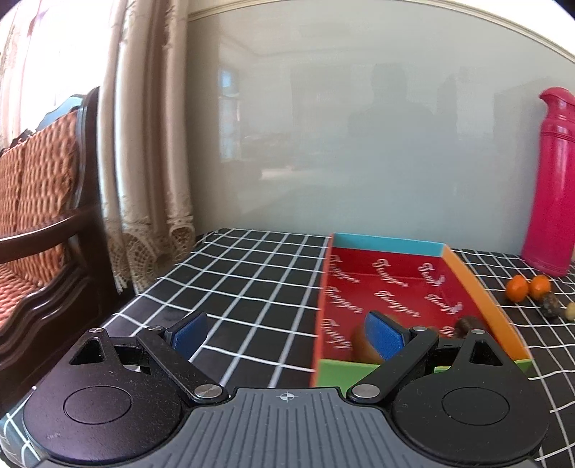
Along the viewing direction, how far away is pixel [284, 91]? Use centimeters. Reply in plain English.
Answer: The camera sees pixel [284, 91] at a depth of 48.1 cm.
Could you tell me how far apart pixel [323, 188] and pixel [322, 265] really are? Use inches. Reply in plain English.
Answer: The 3D distance between pixel [323, 188] and pixel [322, 265] comes to 7.9 in.
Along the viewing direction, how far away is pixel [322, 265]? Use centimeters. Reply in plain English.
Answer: The distance from the camera to pixel [322, 265] is 40.0 cm.
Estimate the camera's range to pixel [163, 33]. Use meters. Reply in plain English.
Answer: Pixel [163, 33] appears at a camera distance of 0.397 m.
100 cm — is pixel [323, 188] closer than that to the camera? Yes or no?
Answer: yes
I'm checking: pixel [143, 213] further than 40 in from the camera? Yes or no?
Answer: no
